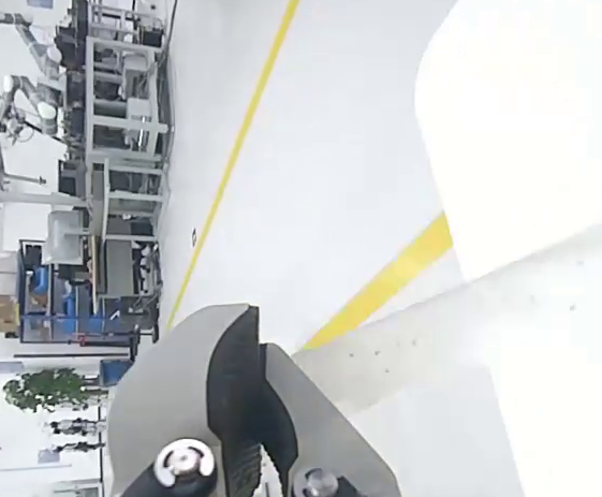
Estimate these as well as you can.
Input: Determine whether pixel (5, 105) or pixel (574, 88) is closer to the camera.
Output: pixel (574, 88)
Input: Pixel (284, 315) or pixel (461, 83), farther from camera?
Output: pixel (284, 315)
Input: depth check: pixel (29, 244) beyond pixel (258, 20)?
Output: yes
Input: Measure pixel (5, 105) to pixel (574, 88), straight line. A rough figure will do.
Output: about 5.2 m
